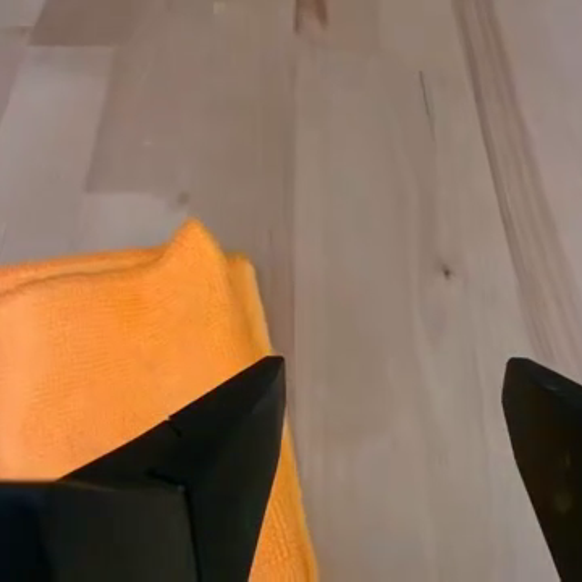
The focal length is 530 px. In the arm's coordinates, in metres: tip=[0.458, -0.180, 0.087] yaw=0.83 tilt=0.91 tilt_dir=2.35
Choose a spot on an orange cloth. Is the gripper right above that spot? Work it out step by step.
Orange cloth: at (10, 366)
Where the gripper would land: (364, 482)
Offset right in the image ≈ -0.133 m
Offset up in the image ≈ 0.038 m
Image right, in the arm's axes = (cos(yaw), sin(yaw)) = (cos(0.83), sin(0.83)) = (0.675, 0.738)
Image up, in the arm's axes = (-sin(yaw), cos(yaw)) = (-0.738, 0.675)
Move = offset right × image right + offset up × image up = -0.133 × (0.675, 0.738) + 0.038 × (-0.738, 0.675) = (-0.118, -0.073) m
New position = tip + move = (0.458, -0.180) + (-0.118, -0.073) = (0.340, -0.253) m
Distance to move = √((-0.118)² + (-0.073)²) = 0.139 m
Lined up (within 0.02 m)? 0.139 ≥ 0.02, so no
